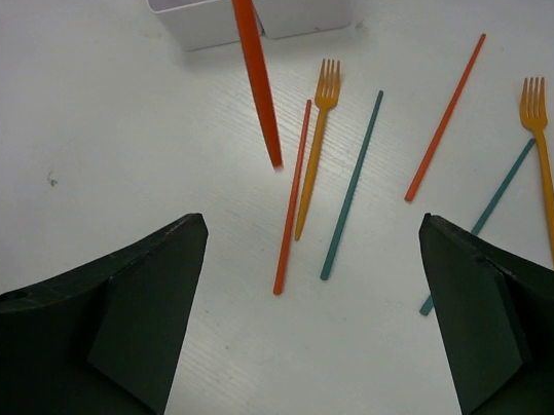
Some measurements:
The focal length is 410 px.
- Sweeping your eyes across this photo in one direction, from which side, right or left, should you start so that the red stick seen at (421, 171) is seen before the teal stick seen at (326, 271)?
- right
- If you edit the photo so the teal stick seen at (326, 271) and the red stick seen at (421, 171) trade places, would the red stick seen at (421, 171) then be on the left or right of the teal stick seen at (326, 271)?
- left
